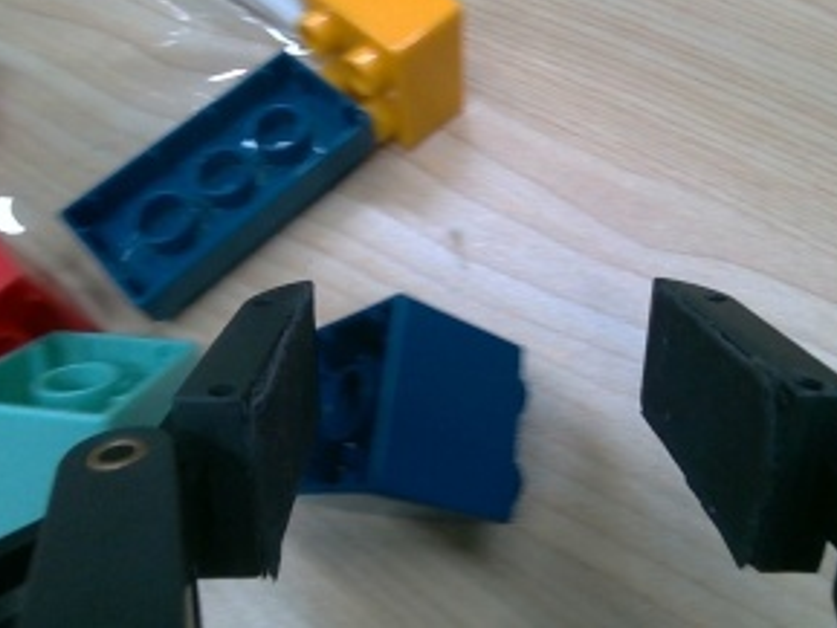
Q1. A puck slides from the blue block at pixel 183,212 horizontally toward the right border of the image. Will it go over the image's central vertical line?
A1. yes

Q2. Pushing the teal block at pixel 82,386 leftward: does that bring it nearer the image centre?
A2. no

